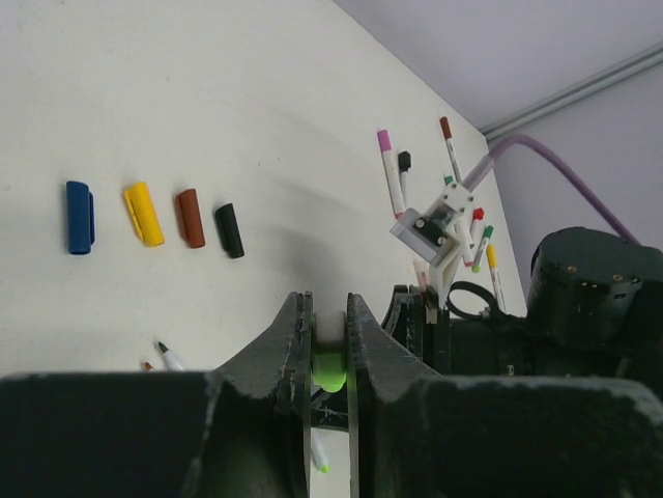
[request] Say the depth of the spot at pixel (172, 198). (in metres) Number only.
[reply] 0.285
[request] Which is further into the scene, the spot at pixel (350, 193) or the spot at pixel (602, 196)?
[reply] spot at pixel (602, 196)
[request] Compare the depth of the spot at pixel (321, 481) and the spot at pixel (486, 210); which is closer to the camera?
[reply] spot at pixel (321, 481)
[request] Camera distance of the spot at pixel (595, 143)? (in metres) Number only.
[reply] 0.789
[request] Compute the depth of the spot at pixel (218, 202) in camera coordinates. (in metres) Number only.
[reply] 0.313
